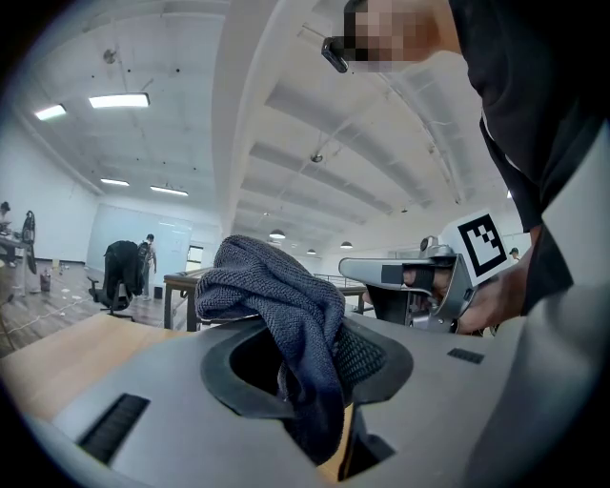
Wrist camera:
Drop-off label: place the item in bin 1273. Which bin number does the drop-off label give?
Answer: Bin 1273
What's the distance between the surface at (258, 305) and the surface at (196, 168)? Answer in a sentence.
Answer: The distance is about 15.7 feet.
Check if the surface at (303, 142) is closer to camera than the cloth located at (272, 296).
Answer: nope
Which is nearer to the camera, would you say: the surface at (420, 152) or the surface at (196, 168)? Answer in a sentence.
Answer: The surface at (420, 152) is nearer.
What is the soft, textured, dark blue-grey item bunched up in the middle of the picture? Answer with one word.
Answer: Cloth
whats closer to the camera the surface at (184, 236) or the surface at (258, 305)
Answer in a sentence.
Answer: The surface at (258, 305) is closer.
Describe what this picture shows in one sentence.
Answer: A fisheye view from a gripper shows a dark blue-grey cloth bunched up in front of the camera, with a person holding a device bearing a black-and-white square marker on the right and a large white room with ceiling lights behind.
